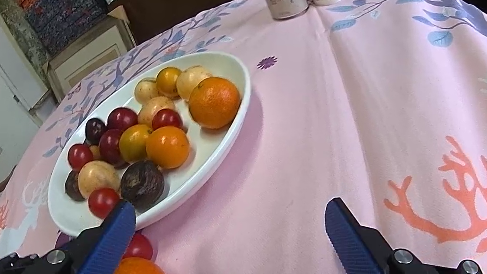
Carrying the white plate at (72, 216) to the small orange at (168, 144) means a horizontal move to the right in the frame.
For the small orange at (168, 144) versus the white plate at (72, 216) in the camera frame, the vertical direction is up.
